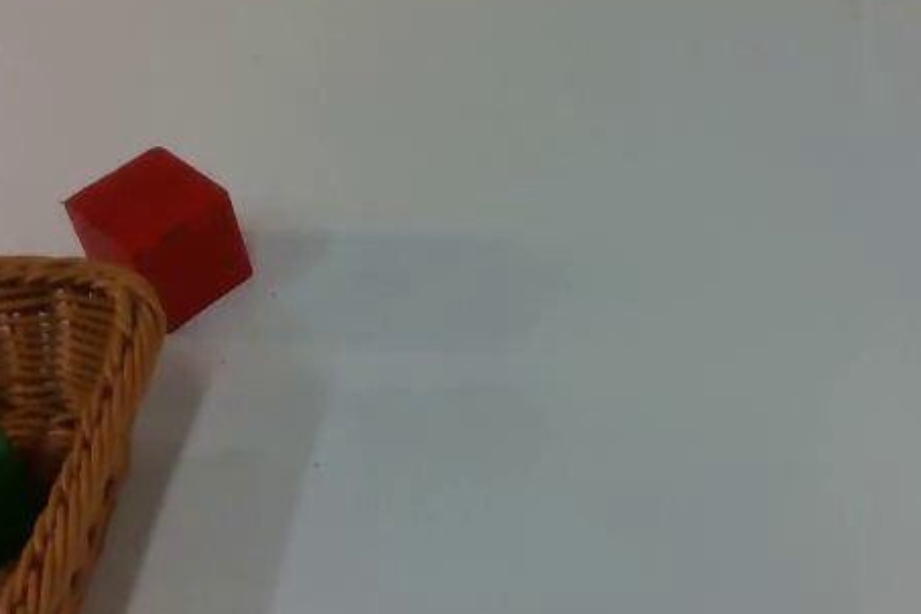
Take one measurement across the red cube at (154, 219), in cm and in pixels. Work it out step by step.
Actual size ≈ 6.7 cm
Edge pixels: (119, 169), (212, 302)
Size in the image = √((212 - 119)² + (302 - 169)²) = 162 px
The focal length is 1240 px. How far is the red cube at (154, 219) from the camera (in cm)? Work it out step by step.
Depth = focal length × actual size / size in the image = 1240 × 6.7 / 162 = 51.3 cm
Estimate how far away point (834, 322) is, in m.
0.53
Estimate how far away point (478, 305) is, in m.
0.54
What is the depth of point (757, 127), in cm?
61.9
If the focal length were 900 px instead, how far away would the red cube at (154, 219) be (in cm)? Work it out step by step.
Depth = focal length × actual size / size in the image = 900 × 6.7 / 162 = 37.2 cm
